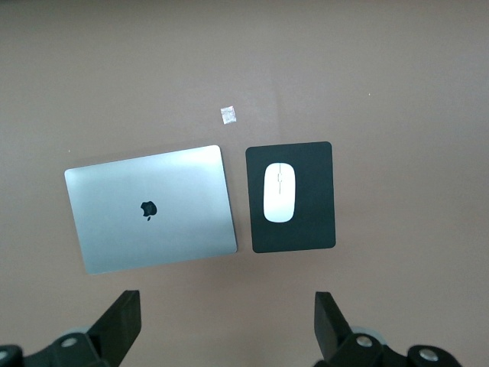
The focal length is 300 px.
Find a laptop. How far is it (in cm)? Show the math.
Position in the image: (157, 209)
Edges: (75, 223), (228, 198)
Size in pixels = √((228 - 75)² + (223 - 198)²) = 155 px
Actual size ≈ 30.2 cm
Depth = focal length · actual size / size in pixels = 300 · 30.2 / 155 = 58.5 cm
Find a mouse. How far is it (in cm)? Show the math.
Position in the image: (279, 185)
Edges: (279, 163), (279, 222)
Size in pixels = 222 - 163 = 59 px
Actual size ≈ 11.4 cm
Depth = focal length · actual size / size in pixels = 300 · 11.4 / 59 = 58.0 cm
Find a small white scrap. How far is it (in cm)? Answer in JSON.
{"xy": [228, 114], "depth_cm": 55.5}
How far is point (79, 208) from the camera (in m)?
0.566
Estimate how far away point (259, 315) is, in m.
0.598
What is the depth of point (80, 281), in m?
0.594
